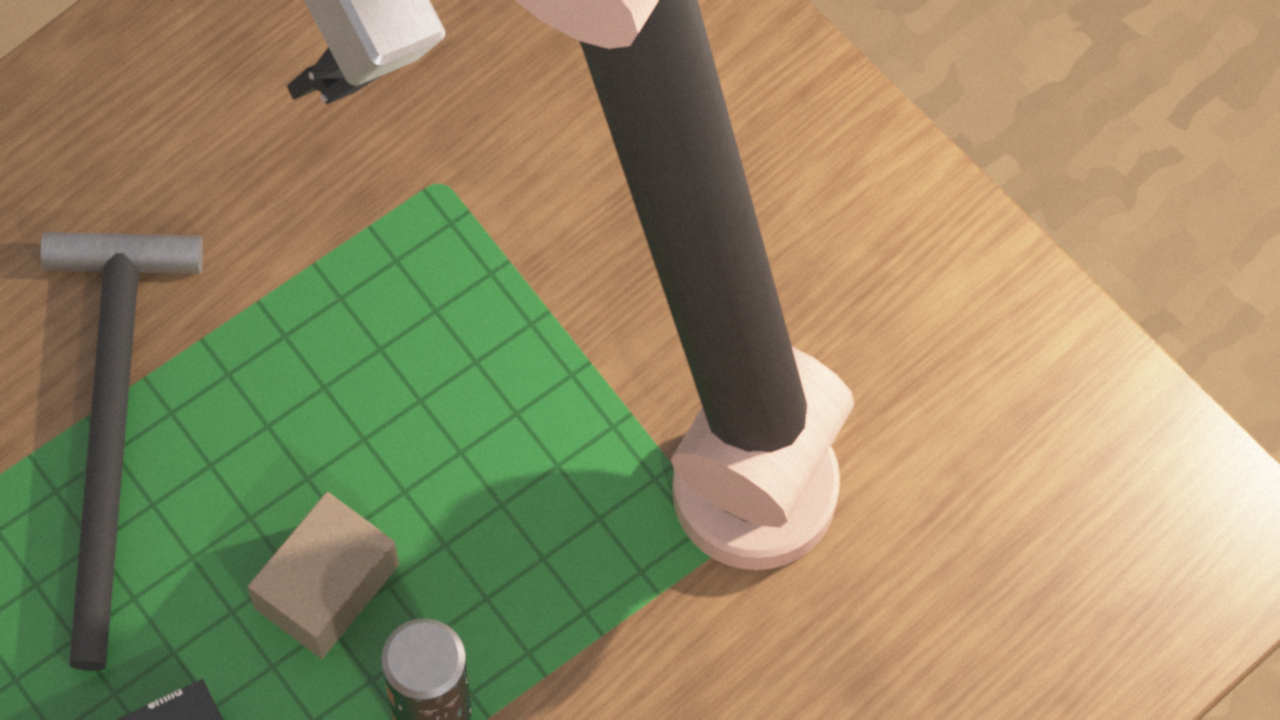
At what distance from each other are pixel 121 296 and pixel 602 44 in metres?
0.745

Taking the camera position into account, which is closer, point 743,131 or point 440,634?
point 440,634

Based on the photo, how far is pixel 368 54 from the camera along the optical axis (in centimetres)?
191.6

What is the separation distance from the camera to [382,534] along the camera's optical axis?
2.257 meters

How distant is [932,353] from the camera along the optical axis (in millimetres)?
2366

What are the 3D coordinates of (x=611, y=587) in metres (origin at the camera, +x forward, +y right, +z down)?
(2.301, -0.019, 0.155)

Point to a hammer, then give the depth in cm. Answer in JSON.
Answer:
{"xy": [109, 407], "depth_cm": 231.6}

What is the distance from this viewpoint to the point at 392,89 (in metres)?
2.434

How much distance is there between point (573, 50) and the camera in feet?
8.030

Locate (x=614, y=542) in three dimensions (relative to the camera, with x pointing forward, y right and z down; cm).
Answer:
(231.3, -1.7, 12.5)

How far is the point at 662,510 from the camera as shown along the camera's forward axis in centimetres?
232.1

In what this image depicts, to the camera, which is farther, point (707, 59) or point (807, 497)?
point (807, 497)

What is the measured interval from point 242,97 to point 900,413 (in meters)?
0.526

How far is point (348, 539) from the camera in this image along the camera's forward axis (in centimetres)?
225.5

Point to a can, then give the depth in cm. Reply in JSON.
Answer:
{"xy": [426, 672], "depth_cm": 213.9}

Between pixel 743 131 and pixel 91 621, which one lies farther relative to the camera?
pixel 743 131

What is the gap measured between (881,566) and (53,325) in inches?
23.70

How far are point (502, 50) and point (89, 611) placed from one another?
0.510m

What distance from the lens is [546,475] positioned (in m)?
2.329
